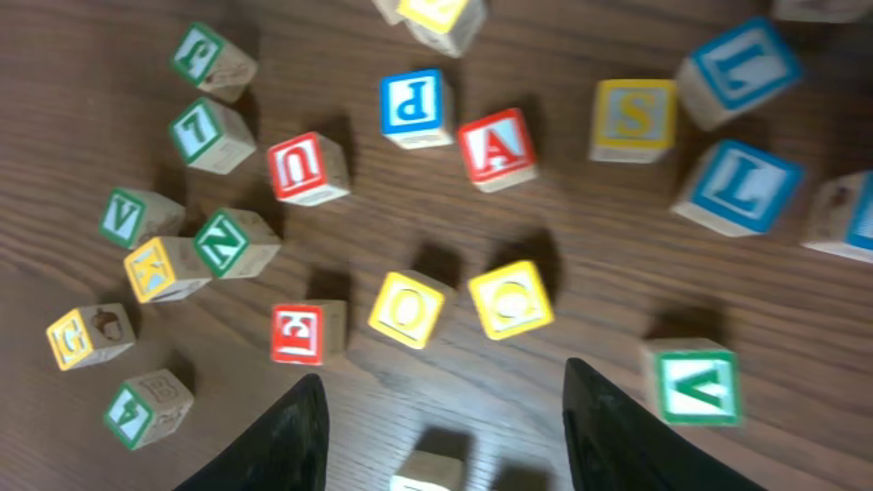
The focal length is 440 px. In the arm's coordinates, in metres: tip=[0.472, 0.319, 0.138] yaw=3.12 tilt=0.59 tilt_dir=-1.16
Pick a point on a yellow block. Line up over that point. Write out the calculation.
Yellow block: pixel (508, 291)
Going straight down, the gripper lands at: (506, 337)
Error right in the picture: about 0.004 m
Error up in the picture: about 0.024 m
Picture right, in the arm's axes = (cos(yaw), sin(yaw)) = (cos(3.12), sin(3.12)) = (-1.000, 0.022)
Picture up, in the arm's axes = (-sin(yaw), cos(yaw)) = (-0.022, -1.000)
Move = error right * picture right + error up * picture up = 0.004 * (-1.000, 0.022) + 0.024 * (-0.022, -1.000) = (-0.005, -0.024) m
New position = tip + move = (0.472, 0.319) + (-0.005, -0.024) = (0.467, 0.295) m
Length of the move = sqrt((-0.005)^2 + (-0.024)^2) = 0.025 m
Already lined up (within 0.02 m)? 0.025 >= 0.02, so no
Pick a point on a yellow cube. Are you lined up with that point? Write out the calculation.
Yellow cube: pixel (634, 113)
Going straight down, the gripper lands at: (506, 337)
Error right in the picture: about 0.061 m
Error up in the picture: about 0.100 m
Picture right, in the arm's axes = (cos(yaw), sin(yaw)) = (cos(3.12), sin(3.12)) = (-1.000, 0.022)
Picture up, in the arm's axes = (-sin(yaw), cos(yaw)) = (-0.022, -1.000)
Move = error right * picture right + error up * picture up = 0.061 * (-1.000, 0.022) + 0.100 * (-0.022, -1.000) = (-0.063, -0.099) m
New position = tip + move = (0.472, 0.319) + (-0.063, -0.099) = (0.409, 0.220) m
Length of the move = sqrt((-0.063)^2 + (-0.099)^2) = 0.117 m
Lined up (within 0.02 m)? 0.117 >= 0.02, so no
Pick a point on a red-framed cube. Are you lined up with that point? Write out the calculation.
Red-framed cube: pixel (495, 137)
Going straight down, the gripper lands at: (506, 337)
Error right in the picture: about 0.001 m
Error up in the picture: about 0.095 m
Picture right, in the arm's axes = (cos(yaw), sin(yaw)) = (cos(3.12), sin(3.12)) = (-1.000, 0.022)
Picture up, in the arm's axes = (-sin(yaw), cos(yaw)) = (-0.022, -1.000)
Move = error right * picture right + error up * picture up = 0.001 * (-1.000, 0.022) + 0.095 * (-0.022, -1.000) = (-0.003, -0.095) m
New position = tip + move = (0.472, 0.319) + (-0.003, -0.095) = (0.469, 0.224) m
Length of the move = sqrt((-0.003)^2 + (-0.095)^2) = 0.095 m
Lined up (within 0.02 m)? 0.095 >= 0.02, so no
